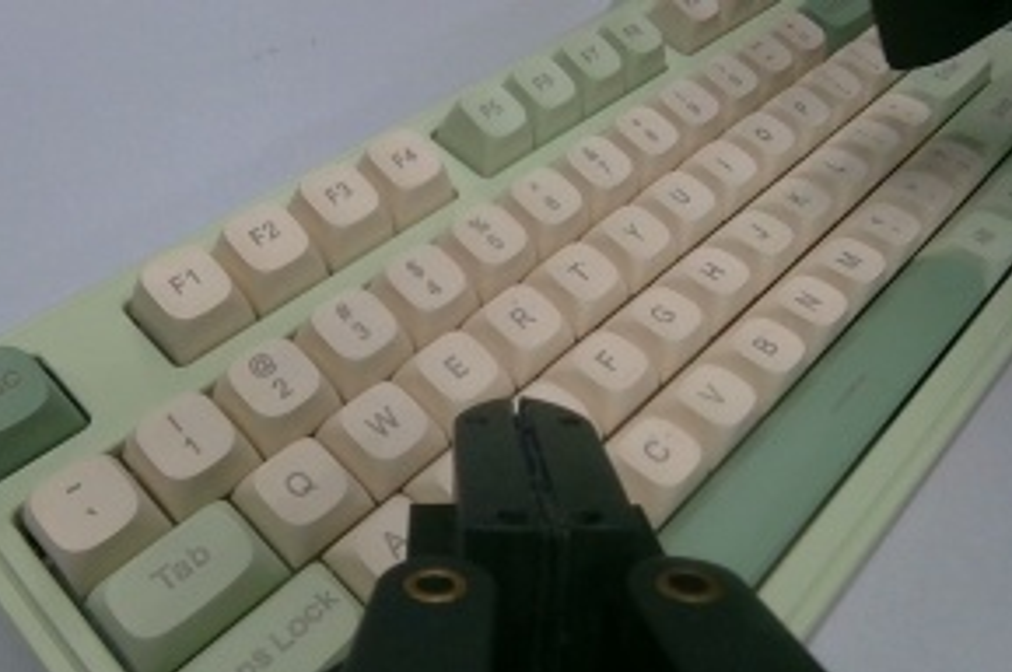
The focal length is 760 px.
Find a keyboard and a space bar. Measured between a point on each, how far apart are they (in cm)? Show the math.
Keyboard: at (716, 236), depth ≈ 17.2 cm
Space bar: at (737, 526), depth ≈ 13.2 cm
Gap across the image ≈ 6.2 cm
Depth gap = 17.2 − 13.2 = 4.0 cm
Distance = √(gap across the image² + depth gap²) = √(6.2² + 4.0²) = 7.4 cm
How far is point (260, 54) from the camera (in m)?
0.251
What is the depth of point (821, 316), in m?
0.159
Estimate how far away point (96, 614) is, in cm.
11.5
